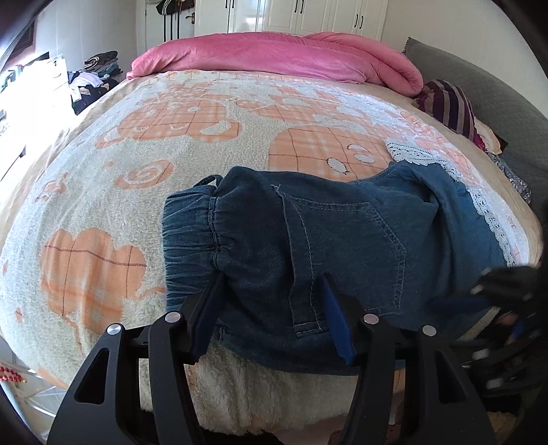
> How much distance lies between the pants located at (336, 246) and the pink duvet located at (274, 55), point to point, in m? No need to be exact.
Around 0.83m.
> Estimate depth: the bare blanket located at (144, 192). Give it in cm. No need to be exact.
Approximately 19cm.
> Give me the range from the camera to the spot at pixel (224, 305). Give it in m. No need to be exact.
Estimated at 0.11m.
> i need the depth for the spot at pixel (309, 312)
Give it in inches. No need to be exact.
Roughly 4in from the viewpoint.
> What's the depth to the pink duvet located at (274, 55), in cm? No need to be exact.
I'd estimate 61cm.
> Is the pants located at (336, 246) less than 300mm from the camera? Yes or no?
Yes
